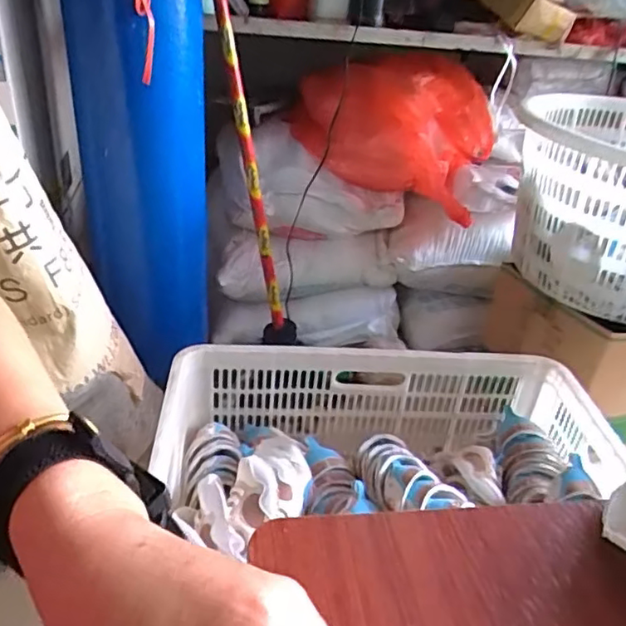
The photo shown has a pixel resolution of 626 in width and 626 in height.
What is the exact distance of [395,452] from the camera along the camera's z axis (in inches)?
33.58

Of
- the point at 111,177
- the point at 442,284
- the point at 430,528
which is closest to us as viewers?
the point at 430,528

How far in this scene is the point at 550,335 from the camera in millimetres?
1108

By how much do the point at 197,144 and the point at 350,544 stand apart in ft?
3.11

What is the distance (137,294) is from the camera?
4.174ft

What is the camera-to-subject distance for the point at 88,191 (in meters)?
1.17

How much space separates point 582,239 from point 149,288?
84.9 centimetres

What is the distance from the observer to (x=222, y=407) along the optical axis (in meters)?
0.95

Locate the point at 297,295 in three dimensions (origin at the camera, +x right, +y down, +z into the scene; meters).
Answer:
(-0.036, -0.040, 1.389)

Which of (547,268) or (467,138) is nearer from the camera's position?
(547,268)

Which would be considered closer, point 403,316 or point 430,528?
point 430,528

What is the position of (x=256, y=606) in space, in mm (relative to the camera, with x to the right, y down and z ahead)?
(-17, 89, 179)

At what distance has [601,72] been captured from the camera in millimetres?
1326

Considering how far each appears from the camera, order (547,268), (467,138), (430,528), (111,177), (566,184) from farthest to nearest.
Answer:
(467,138)
(111,177)
(547,268)
(566,184)
(430,528)

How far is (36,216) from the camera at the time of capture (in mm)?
761

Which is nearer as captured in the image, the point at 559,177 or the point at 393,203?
the point at 559,177

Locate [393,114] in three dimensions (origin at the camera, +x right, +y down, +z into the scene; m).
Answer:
(0.163, -0.404, 1.198)

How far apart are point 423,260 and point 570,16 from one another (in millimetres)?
556

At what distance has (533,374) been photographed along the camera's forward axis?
944 mm

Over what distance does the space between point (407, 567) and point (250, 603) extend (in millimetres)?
195

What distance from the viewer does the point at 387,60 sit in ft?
4.00

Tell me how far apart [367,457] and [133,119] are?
2.374 ft

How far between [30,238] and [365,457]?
0.56m
